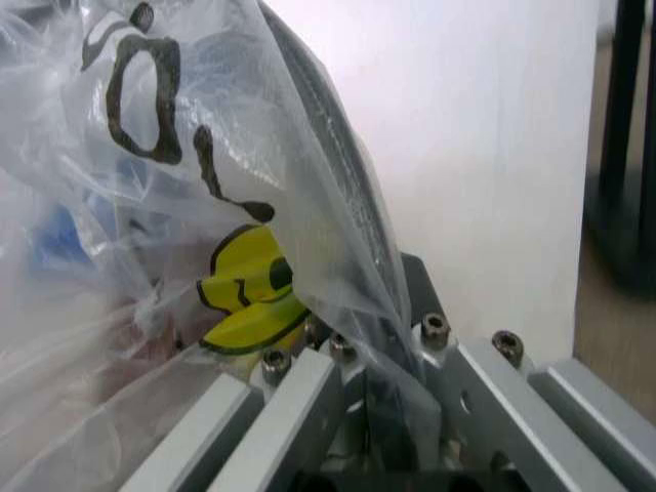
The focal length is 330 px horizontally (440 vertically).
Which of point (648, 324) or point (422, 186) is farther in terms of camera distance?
point (648, 324)

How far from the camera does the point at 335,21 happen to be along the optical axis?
381 millimetres

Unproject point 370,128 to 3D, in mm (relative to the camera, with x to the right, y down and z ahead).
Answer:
(57, -114, 421)

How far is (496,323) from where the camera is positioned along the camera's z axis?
52.5 centimetres

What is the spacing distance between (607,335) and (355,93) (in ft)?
1.993

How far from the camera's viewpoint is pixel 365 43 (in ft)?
1.278

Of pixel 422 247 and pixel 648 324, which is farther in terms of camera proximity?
pixel 648 324

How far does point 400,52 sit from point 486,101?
12.2cm

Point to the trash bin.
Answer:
[343, 142]

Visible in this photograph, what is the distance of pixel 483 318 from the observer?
1.704ft

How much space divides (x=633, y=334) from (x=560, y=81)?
440 millimetres

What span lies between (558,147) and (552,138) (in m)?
0.013

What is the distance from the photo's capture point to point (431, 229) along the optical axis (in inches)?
18.43

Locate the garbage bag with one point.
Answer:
[205,174]

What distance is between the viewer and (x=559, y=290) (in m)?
0.513

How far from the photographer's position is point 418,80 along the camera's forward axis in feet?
1.332

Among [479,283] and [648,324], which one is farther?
[648,324]

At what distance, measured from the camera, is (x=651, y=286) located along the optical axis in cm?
65.1

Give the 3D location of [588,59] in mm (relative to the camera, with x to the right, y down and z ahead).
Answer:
(328, -177, 408)
